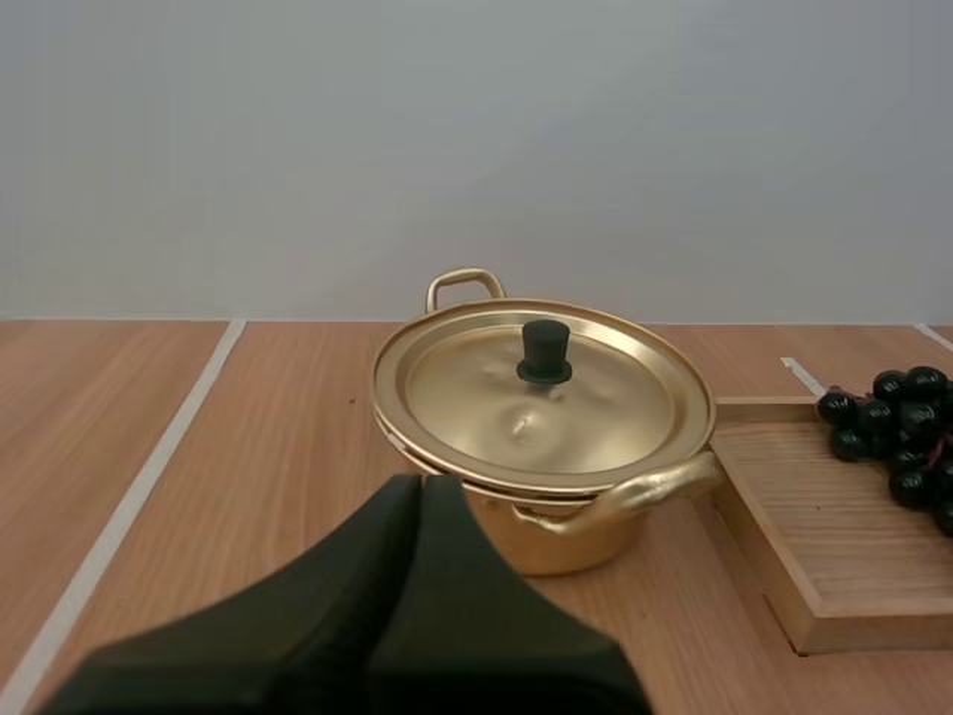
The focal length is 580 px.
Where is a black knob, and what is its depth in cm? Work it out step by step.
Position in the image: (544, 365)
Edge pixels: (544, 321), (544, 383)
Apparent size = 383 - 321 = 62 px
True size ≈ 3.1 cm
Distance = focal length · true size / apparent size = 580 · 3.1 / 62 = 29.0 cm
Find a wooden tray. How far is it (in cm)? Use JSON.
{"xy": [852, 566], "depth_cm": 28.0}
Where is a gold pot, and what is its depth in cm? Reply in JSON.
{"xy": [571, 420], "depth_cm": 26.2}
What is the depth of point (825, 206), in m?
0.470
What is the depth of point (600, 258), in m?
0.480
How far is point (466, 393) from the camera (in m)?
0.281
